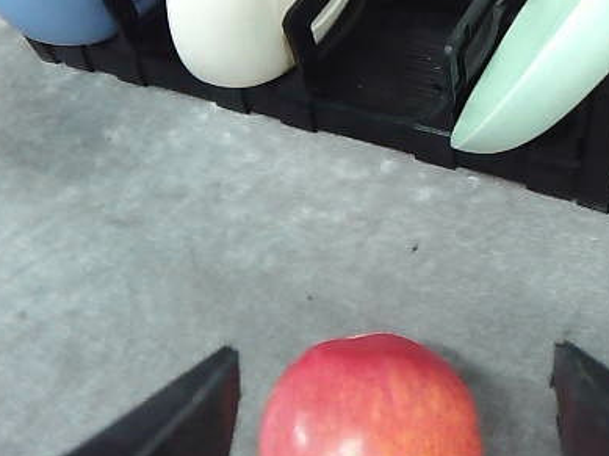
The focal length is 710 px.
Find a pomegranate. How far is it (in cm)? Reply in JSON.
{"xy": [368, 447], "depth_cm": 21.8}
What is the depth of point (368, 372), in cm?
23.3
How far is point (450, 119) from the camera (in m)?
0.357
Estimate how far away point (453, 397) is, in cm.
24.0
